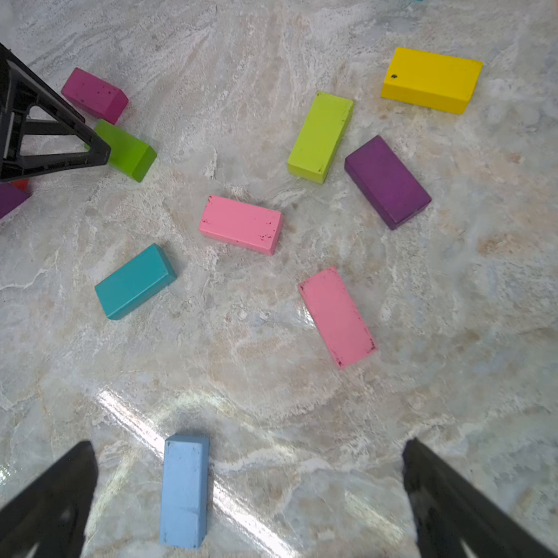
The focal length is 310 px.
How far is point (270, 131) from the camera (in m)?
0.26
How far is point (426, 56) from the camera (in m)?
0.23
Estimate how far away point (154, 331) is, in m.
0.25
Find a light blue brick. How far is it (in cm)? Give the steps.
Location: (184, 490)
Edges: (162, 490), (209, 492)
Apparent span = sqrt((209 - 162)^2 + (492 - 490)^2) = 47 px
Physical span: about 3.2 cm
Depth = focal length * physical span / apparent span = 310 * 3.2 / 47 = 21.1 cm
